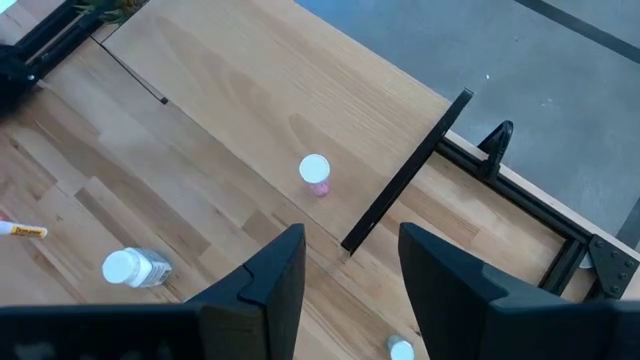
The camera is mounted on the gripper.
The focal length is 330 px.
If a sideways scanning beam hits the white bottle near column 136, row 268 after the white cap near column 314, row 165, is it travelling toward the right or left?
Left.
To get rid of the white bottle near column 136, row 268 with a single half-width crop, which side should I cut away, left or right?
Left.
